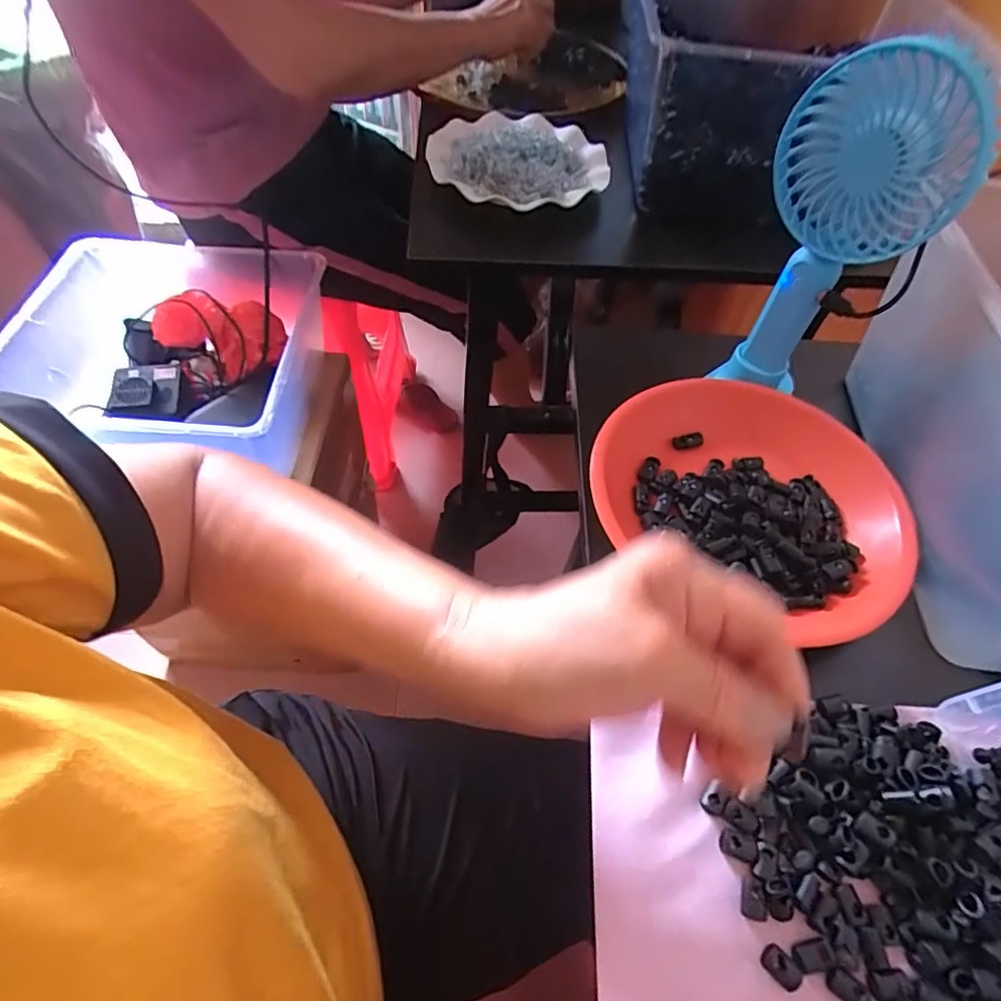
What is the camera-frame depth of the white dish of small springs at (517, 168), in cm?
60.3
